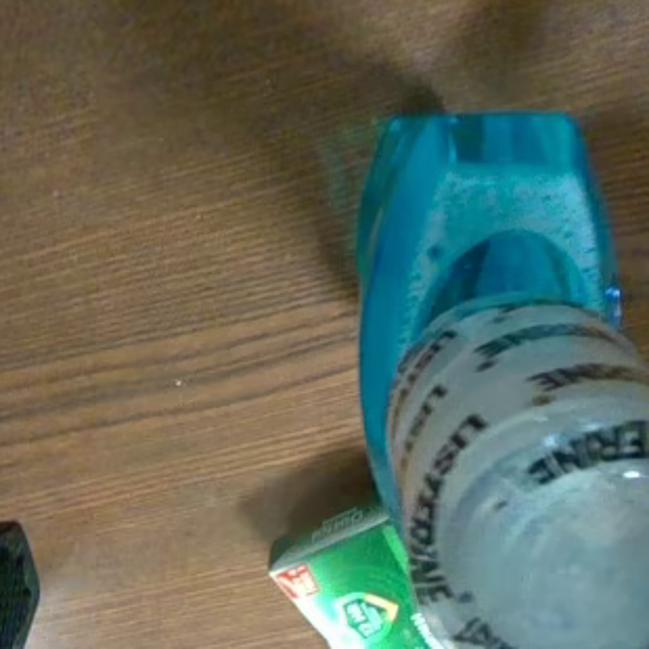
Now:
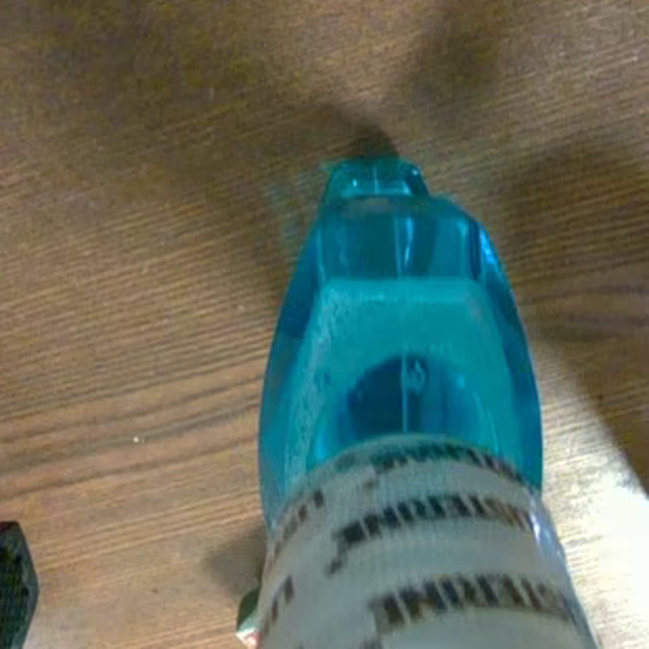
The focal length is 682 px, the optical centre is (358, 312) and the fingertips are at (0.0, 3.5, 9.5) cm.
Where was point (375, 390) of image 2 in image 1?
[482, 263]
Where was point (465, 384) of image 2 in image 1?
[561, 262]
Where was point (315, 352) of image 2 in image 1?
[429, 226]
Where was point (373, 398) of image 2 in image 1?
[481, 268]
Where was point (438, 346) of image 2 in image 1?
[540, 224]
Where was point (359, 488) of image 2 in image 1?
[488, 322]
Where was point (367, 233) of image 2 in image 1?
[474, 128]
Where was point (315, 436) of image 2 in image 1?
[425, 305]
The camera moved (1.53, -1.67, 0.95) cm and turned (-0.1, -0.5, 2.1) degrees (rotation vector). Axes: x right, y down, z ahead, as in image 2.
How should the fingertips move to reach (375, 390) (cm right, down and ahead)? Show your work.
In image 1: (482, 263)
Lens distortion: small
Without the rotation = (482, 263) rotated by (0.1, 0.5, -2.1) degrees = (486, 257)
Shift in y = 257 - 390 = -133 px
Pixels from centre = 257 - 312 = -55 px
Depth = (focal length × move down - pixels from centre × move ahead) / shift = (682 × (-1.67) - (-55) × 0.95) / (-133) = (-1138.94 - (-52.25)) / (-133) = -1086.69 / (-133) = 8.2 cm
Right of the camera = (x - centre x) × depth / focal length = (375 - 358) × 8.2 / 682 = 0.2 cm
Down from the camera = (y - centre y) × depth / focal length = (390 - 312) × 8.2 / 682 = 0.9 cm
Offset = (right, down, depth) - fingertips = (0.2, 0.9, 8.2) - (0.0, 3.5, 9.5) = (0.2, -2.6, -1.3) cm
Would closing now pinch that exact spot? no
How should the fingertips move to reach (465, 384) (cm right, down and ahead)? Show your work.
In image 1: (561, 262)
Lens distortion: small
Without the rotation = (561, 262) rotated by (0.1, 0.5, -2.1) degrees = (566, 253)
Shift in y = 253 - 384 = -131 px
Pixels from centre = 253 - 312 = -59 px
Depth = (focal length × move down - pixels from centre × move ahead) / shift = (682 × (-1.67) - (-59) × 0.95) / (-131) = (-1138.94 - (-56.05)) / (-131) = -1082.89 / (-131) = 8.3 cm
Right of the camera = (x - centre x) × depth / focal length = (465 - 358) × 8.3 / 682 = 1.3 cm
Down from the camera = (y - centre y) × depth / focal length = (384 - 312) × 8.3 / 682 = 0.9 cm
Offset = (right, down, depth) - fingertips = (1.3, 0.9, 8.3) - (0.0, 3.5, 9.5) = (1.3, -2.6, -1.2) cm
Would closing now pinch that exact spot? no
